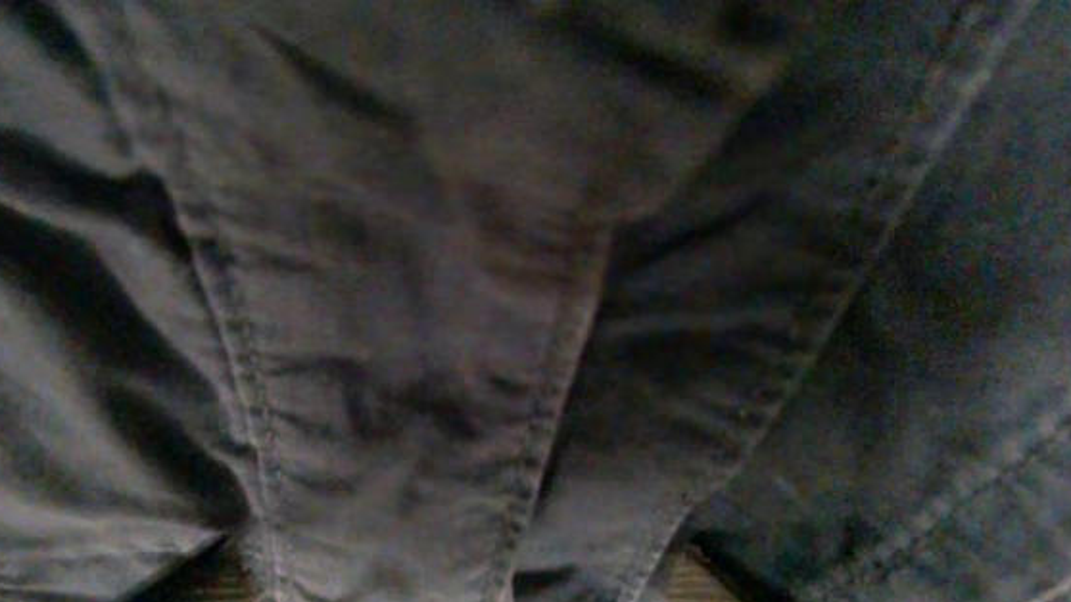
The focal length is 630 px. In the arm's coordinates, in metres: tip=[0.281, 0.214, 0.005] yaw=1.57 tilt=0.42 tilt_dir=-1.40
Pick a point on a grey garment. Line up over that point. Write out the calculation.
Grey garment: pixel (377, 275)
Where the gripper would land: (458, 571)
Offset right in the picture: about -0.007 m
Offset up in the picture: about 0.050 m
Picture right, in the arm's axes = (cos(yaw), sin(yaw)) = (cos(1.57), sin(1.57)) = (0.001, 1.000)
Picture up, in the arm's axes = (-sin(yaw), cos(yaw)) = (-1.000, 0.001)
Move = offset right * picture right + offset up * picture up = -0.007 * (0.001, 1.000) + 0.050 * (-1.000, 0.001) = (-0.050, -0.007) m
Target = tip + move = (0.281, 0.214) + (-0.050, -0.007) = (0.231, 0.207) m
Length of the move = sqrt((-0.050)^2 + (-0.007)^2) = 0.050 m
Lined up already (within 0.02 m)? 0.050 >= 0.02, so no
